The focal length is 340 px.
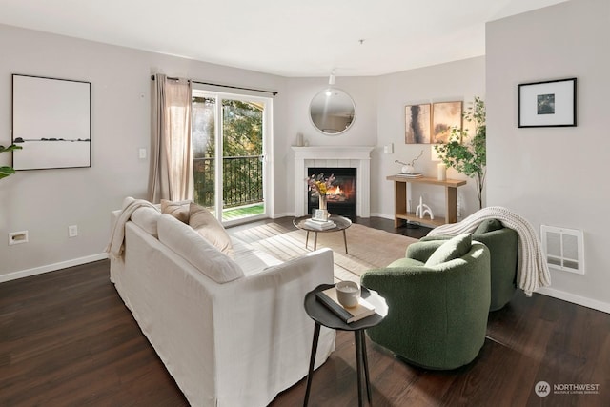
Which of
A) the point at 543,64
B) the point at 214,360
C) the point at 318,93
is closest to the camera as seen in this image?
the point at 214,360

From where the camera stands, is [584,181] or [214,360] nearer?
[214,360]

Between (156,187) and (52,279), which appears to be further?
(156,187)

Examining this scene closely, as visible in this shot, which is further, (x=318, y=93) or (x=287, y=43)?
(x=318, y=93)

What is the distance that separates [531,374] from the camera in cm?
198

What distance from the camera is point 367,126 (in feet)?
19.7

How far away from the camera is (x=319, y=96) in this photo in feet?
19.7

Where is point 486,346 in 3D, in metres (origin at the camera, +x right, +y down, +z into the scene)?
(1.21, 0.95, 2.26)

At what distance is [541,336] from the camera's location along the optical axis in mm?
2361

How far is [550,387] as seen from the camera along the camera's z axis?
1863 millimetres

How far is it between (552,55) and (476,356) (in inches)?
101

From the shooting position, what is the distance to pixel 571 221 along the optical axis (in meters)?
2.88

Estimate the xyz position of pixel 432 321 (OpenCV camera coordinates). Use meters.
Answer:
(0.71, 0.66, 1.90)

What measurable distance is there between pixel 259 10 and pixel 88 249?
3204 mm

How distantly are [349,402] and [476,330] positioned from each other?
87 centimetres

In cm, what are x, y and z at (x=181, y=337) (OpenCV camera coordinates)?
(-65, 71, 178)

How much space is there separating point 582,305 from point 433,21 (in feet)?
9.52

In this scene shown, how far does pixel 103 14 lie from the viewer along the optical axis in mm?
3076

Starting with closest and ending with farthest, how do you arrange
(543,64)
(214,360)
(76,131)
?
1. (214,360)
2. (543,64)
3. (76,131)

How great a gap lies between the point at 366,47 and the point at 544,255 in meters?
3.01

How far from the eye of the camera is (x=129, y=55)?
4.02 meters

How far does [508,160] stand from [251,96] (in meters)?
3.81

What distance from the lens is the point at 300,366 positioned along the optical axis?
1.92m
